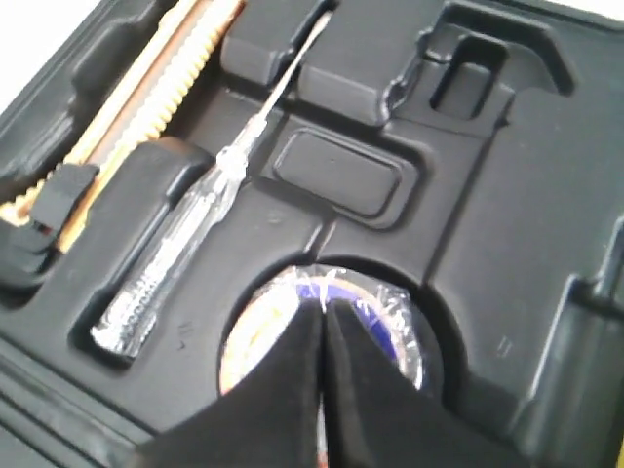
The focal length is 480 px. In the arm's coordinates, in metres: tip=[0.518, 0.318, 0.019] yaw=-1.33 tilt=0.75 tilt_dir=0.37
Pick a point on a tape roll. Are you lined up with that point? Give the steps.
Tape roll: pixel (390, 312)
Spot straight below the gripper: (318, 351)
Gap right in the image ~ 0.018 m
Gap up in the image ~ 0.007 m
Image right, in the arm's axes = (cos(yaw), sin(yaw)) = (cos(-1.33), sin(-1.33)) = (0.238, -0.971)
Image up, in the arm's axes = (-sin(yaw), cos(yaw)) = (0.971, 0.238)
Move = gap right * image right + gap up * image up = 0.018 * (0.238, -0.971) + 0.007 * (0.971, 0.238) = (0.011, -0.016) m
Target = tip + move = (0.518, 0.318) + (0.011, -0.016) = (0.529, 0.302) m
Length of the move = sqrt(0.011**2 + (-0.016)**2) = 0.019 m
Lined up (within 0.02 m)? 0.019 < 0.02, so yes
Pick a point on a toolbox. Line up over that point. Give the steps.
Toolbox: pixel (526, 175)
Spot straight below the gripper: (318, 351)
Gap right in the image ~ 0.059 m
Gap up in the image ~ 0.048 m
Image right, in the arm's axes = (cos(yaw), sin(yaw)) = (cos(-1.33), sin(-1.33)) = (0.238, -0.971)
Image up, in the arm's axes = (-sin(yaw), cos(yaw)) = (0.971, 0.238)
Move = gap right * image right + gap up * image up = 0.059 * (0.238, -0.971) + 0.048 * (0.971, 0.238) = (0.061, -0.046) m
Target = tip + move = (0.518, 0.318) + (0.061, -0.046) = (0.579, 0.272) m
Length of the move = sqrt(0.061**2 + (-0.046)**2) = 0.076 m
Lined up already (within 0.02 m)? 0.076 >= 0.02, so no
